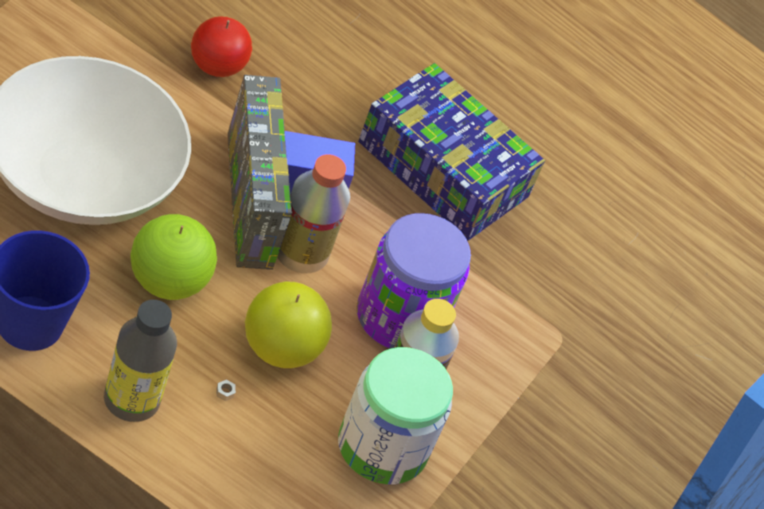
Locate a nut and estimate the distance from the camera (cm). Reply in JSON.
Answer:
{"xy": [226, 386], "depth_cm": 223.9}

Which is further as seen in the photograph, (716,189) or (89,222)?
(716,189)

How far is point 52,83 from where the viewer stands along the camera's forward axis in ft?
7.774

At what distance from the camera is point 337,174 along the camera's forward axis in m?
2.256

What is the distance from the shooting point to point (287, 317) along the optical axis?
2218 mm

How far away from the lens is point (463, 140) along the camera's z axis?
2.415 meters

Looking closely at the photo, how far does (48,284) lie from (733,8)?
1.866 meters

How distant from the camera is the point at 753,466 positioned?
70.63 inches

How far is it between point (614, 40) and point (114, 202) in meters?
0.623

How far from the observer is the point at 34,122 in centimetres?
236.3

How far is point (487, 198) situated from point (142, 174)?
33.8cm

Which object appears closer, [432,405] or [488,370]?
[432,405]

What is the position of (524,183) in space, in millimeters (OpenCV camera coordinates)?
(143, -72, 2427)

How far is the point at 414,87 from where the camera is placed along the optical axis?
2.443 m

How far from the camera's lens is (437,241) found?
2.258 meters

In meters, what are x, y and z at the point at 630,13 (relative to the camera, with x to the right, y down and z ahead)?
(0.275, -0.266, 2.670)

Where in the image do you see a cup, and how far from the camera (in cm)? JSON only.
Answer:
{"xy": [39, 287], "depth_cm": 224.0}

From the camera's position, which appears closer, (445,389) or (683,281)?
(445,389)

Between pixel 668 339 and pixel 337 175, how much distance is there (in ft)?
1.287
